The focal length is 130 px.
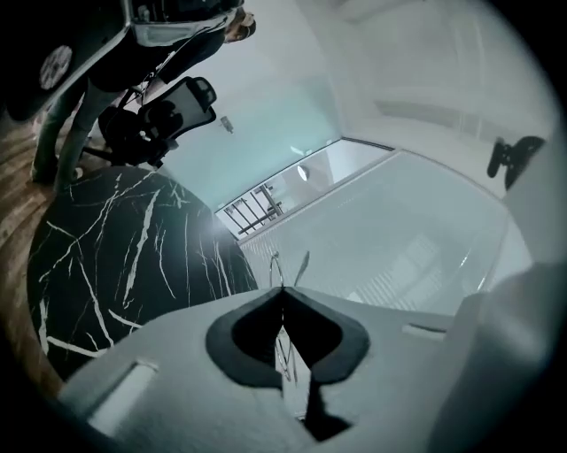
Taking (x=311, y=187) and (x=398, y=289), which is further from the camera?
(x=311, y=187)

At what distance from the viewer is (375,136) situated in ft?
4.435

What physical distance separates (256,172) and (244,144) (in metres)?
0.386

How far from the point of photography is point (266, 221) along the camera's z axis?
2.620m

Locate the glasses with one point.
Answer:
[277,264]

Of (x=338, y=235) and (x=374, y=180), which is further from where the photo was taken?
(x=374, y=180)

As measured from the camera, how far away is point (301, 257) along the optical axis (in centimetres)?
76.6

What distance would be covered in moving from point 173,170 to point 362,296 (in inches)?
82.34

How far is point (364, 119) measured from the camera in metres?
1.705

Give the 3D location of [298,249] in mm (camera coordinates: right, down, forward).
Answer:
(98, 169, 814)

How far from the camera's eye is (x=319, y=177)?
7.743 ft

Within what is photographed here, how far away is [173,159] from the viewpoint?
4.023ft

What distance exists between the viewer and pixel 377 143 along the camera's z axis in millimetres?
1227

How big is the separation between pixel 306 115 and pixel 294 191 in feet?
4.273

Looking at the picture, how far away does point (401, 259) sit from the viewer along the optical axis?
50.8cm

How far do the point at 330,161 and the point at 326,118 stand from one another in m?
0.790

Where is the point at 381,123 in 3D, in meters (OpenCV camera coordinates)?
(1.644, -1.654, 1.599)

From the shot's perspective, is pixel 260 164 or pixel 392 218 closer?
pixel 392 218
